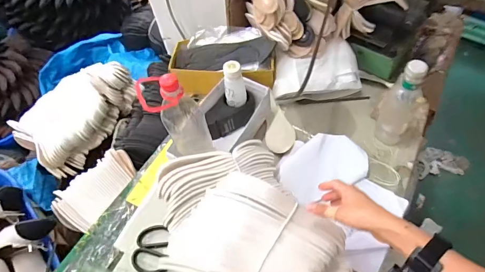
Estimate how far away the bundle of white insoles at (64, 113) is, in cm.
105.4
